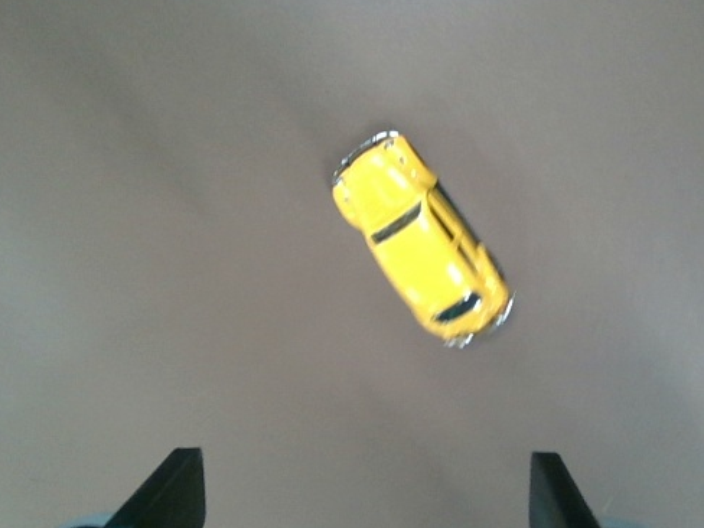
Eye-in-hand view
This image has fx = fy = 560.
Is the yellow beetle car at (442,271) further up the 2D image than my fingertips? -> Yes.
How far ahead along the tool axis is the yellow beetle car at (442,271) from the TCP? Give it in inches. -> The approach-axis offset between the TCP and the yellow beetle car at (442,271) is 4.0 inches.
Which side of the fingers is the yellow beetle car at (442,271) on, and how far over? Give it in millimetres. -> The off-center distance of the yellow beetle car at (442,271) from the gripper centerline is 27 millimetres right.
